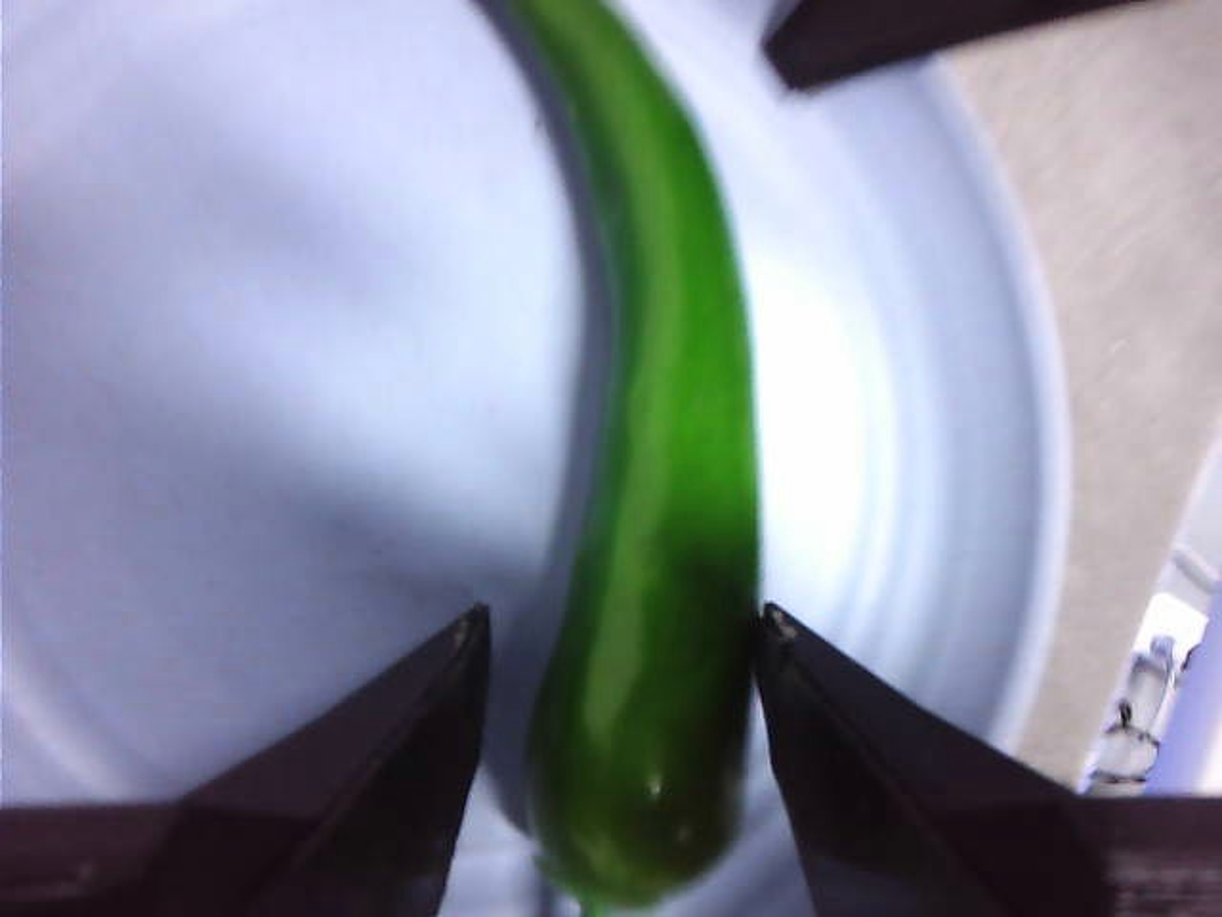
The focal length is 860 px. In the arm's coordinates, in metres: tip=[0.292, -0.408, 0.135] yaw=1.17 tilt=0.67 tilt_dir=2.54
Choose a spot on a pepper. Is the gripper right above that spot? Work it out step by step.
Pepper: at (659, 554)
Spot straight below the gripper: (619, 638)
Error right in the picture ≈ 0.007 m
Error up in the picture ≈ 0.014 m
Picture right, in the arm's axes = (cos(yaw), sin(yaw)) = (cos(1.17), sin(1.17)) = (0.390, 0.921)
Picture up, in the arm's axes = (-sin(yaw), cos(yaw)) = (-0.921, 0.390)
Move = error right × picture right + error up × picture up = 0.007 × (0.390, 0.921) + 0.014 × (-0.921, 0.390) = (-0.010, 0.012) m
Target = tip + move = (0.292, -0.408) + (-0.010, 0.012) = (0.282, -0.396) m
Length of the move = √((-0.010)² + 0.012²) = 0.016 m
Lined up (within 0.02 m)? 0.016 < 0.02, so yes
